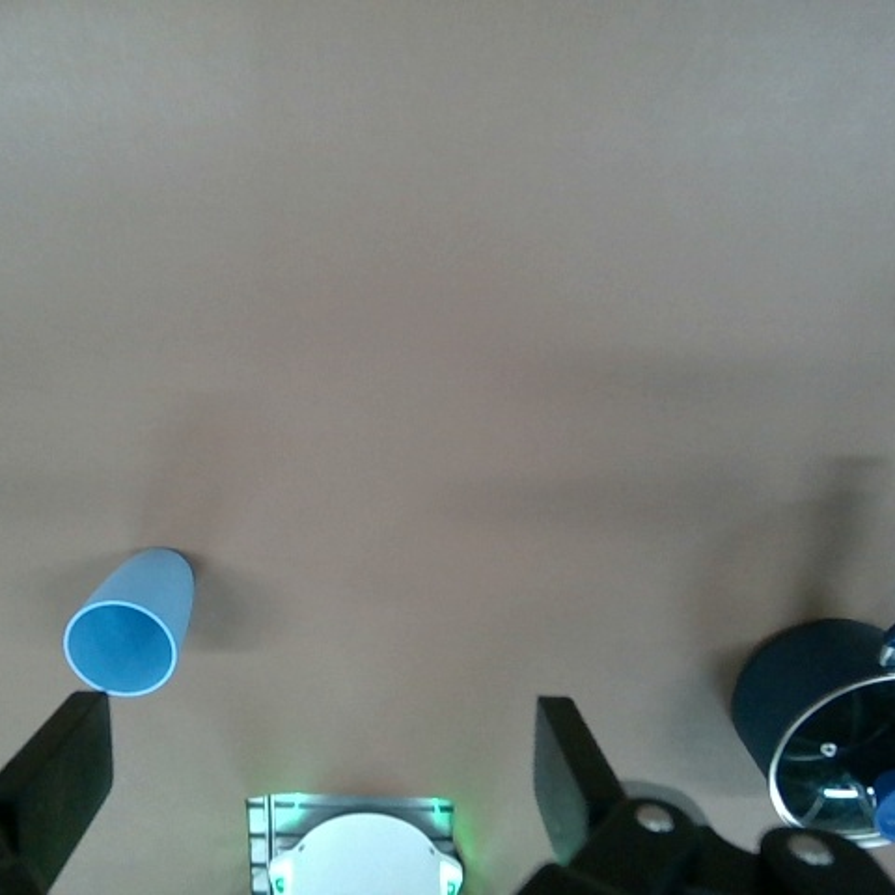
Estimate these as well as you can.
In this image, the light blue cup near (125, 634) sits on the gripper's left.
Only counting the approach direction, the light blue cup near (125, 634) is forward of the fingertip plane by 37.9 centimeters.
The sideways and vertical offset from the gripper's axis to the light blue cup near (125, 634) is 17.9 centimeters to the left and 12.7 centimeters down.
